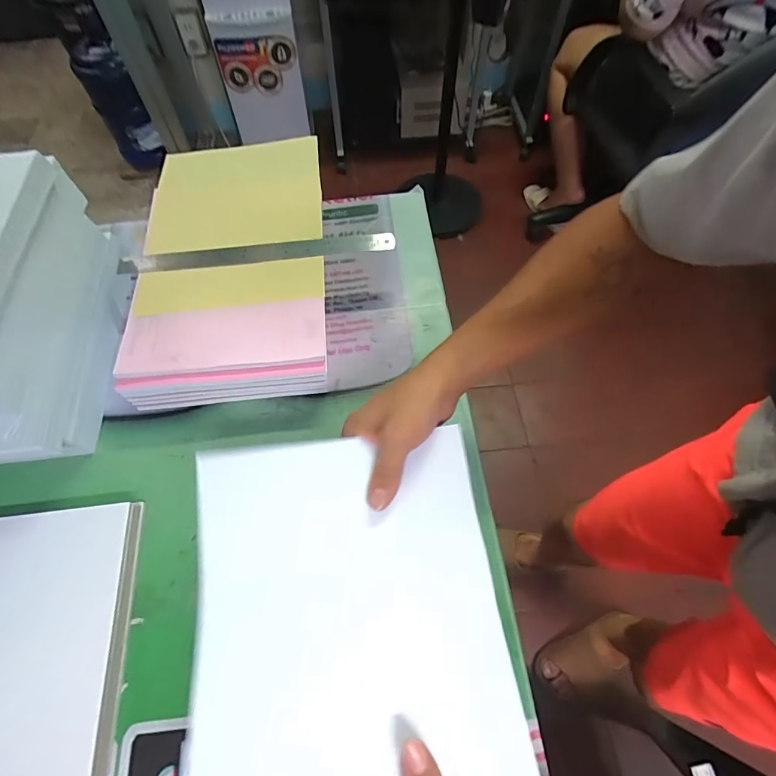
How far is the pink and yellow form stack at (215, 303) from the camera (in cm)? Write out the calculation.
Edges: (220, 149), (220, 402)
Physical size ≈ 30.9 cm
Size in pixels = 402 − 149 = 253 px
Focal length ≈ 430 px
Depth = focal length × physical size ÷ size in pixels = 430 × 30.9 ÷ 253 = 52.5 cm
